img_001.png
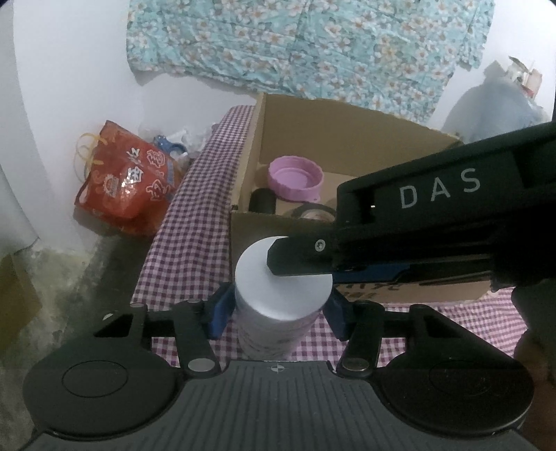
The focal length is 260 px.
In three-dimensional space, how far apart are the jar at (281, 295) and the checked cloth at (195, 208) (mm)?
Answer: 212 mm
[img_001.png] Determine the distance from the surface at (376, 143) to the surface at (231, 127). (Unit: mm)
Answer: 248 mm
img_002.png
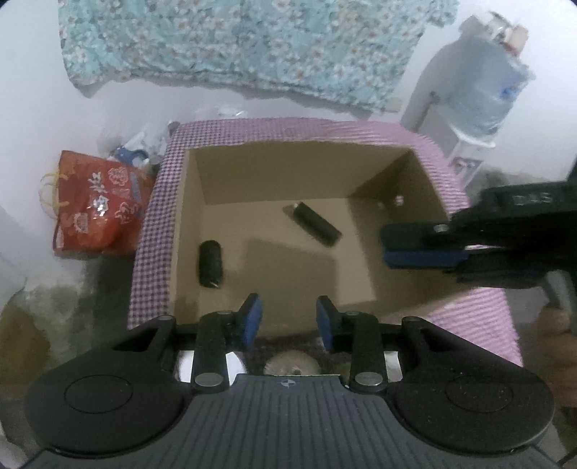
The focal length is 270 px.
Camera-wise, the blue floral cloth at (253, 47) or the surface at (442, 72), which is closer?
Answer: the blue floral cloth at (253, 47)
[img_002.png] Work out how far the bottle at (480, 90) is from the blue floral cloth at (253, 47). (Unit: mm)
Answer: 808 mm
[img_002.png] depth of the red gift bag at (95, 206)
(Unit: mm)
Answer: 580 mm
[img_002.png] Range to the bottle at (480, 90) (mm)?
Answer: 694 mm
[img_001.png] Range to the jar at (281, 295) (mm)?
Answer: 116 mm
